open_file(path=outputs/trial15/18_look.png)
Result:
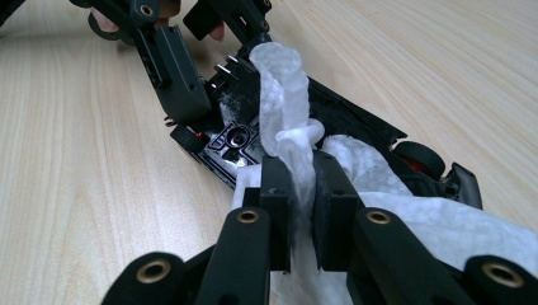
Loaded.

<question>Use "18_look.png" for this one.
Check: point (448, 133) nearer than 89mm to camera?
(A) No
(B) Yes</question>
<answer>A</answer>
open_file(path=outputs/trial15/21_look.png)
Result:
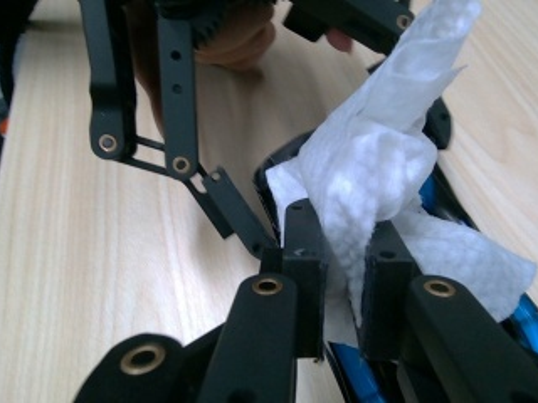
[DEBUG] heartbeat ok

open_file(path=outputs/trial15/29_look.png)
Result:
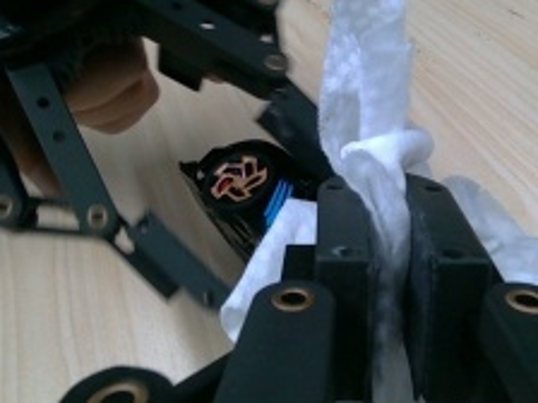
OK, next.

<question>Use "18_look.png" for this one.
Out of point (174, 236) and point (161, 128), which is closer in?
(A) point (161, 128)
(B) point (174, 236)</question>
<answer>B</answer>
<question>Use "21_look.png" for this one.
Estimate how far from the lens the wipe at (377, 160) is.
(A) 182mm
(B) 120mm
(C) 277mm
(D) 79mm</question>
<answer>D</answer>
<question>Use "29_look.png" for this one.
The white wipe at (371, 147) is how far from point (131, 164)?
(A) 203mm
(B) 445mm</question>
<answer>A</answer>
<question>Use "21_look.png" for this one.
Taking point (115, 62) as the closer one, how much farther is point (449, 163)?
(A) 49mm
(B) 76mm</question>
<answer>A</answer>
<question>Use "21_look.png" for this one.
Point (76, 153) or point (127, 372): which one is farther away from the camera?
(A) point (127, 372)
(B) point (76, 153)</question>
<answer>B</answer>
